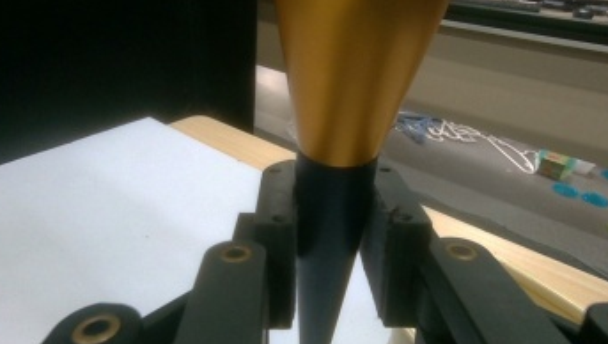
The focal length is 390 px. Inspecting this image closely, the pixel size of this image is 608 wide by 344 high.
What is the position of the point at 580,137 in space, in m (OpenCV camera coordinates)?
(0.909, -0.114, 1.286)

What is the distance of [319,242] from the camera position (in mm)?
87

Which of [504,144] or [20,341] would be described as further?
[504,144]

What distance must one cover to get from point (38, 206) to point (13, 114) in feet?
1.921

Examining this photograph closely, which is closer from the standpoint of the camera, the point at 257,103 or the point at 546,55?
the point at 546,55

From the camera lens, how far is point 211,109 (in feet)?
4.793

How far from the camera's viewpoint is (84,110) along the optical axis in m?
0.981

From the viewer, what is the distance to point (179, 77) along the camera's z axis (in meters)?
1.307

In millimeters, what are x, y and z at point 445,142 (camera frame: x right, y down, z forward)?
(757, -158, 2083)

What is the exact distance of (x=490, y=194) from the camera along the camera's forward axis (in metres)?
1.688

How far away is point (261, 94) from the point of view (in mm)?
2507

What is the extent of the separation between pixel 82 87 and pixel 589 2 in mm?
1736

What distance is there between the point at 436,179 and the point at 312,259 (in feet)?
5.831

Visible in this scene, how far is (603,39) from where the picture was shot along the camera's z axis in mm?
842

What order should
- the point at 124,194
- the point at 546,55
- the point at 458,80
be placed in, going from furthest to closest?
the point at 458,80 → the point at 546,55 → the point at 124,194

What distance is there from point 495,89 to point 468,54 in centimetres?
15.7

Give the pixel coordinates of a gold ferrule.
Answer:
(360, 52)

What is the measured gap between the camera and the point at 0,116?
79.3 cm
